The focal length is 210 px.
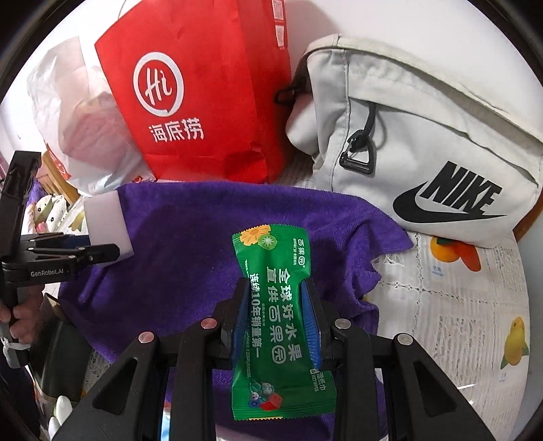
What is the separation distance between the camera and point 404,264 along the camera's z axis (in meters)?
0.179

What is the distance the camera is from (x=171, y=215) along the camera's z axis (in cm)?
24.1

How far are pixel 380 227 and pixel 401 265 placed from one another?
0.052 m

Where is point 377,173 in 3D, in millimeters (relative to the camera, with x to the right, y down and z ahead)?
(89, -50, 163)

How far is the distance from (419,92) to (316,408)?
220mm

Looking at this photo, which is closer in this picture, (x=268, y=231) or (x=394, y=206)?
(x=268, y=231)

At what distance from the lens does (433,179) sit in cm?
13.8

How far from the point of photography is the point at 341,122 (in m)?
0.167

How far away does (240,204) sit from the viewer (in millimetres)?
222

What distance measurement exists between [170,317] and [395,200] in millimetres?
236

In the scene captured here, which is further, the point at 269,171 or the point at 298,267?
the point at 269,171

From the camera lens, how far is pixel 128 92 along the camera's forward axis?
17.3 cm

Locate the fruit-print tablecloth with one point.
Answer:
(457,305)

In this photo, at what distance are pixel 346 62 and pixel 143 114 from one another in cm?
24.5

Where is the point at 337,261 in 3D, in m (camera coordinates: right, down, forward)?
(0.051, 0.026, 0.167)

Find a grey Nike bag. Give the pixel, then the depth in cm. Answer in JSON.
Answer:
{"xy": [424, 153], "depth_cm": 13.1}

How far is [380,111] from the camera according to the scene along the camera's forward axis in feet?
0.443

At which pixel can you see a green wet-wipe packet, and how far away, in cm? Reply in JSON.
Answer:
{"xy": [274, 322], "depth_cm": 10.2}

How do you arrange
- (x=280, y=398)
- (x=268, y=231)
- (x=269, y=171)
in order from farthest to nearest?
(x=269, y=171) > (x=268, y=231) > (x=280, y=398)

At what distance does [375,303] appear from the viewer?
0.162m
